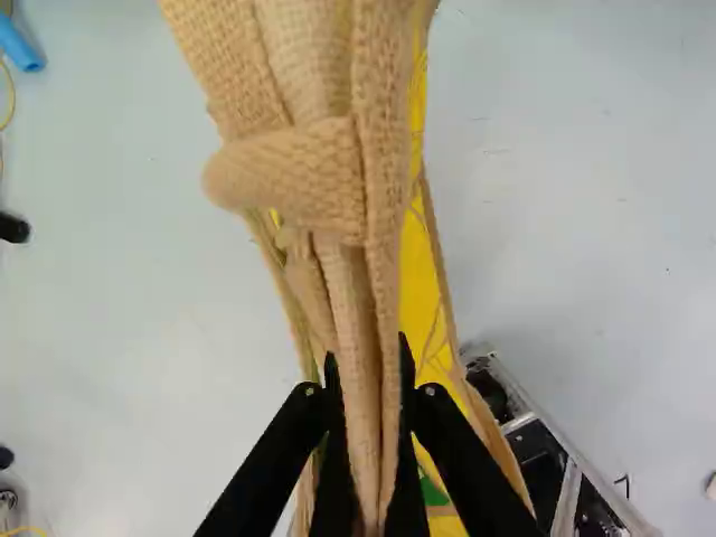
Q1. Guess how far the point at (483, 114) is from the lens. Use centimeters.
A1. Around 64.3 centimeters.

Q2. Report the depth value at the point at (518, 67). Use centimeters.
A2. Around 62.2 centimeters.

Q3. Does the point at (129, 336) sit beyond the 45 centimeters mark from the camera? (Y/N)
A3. Y.

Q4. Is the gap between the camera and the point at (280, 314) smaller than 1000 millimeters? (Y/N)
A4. Y.

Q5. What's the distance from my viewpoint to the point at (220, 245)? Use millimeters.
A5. Around 726 millimeters.

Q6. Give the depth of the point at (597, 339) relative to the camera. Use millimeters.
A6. Around 716 millimeters.

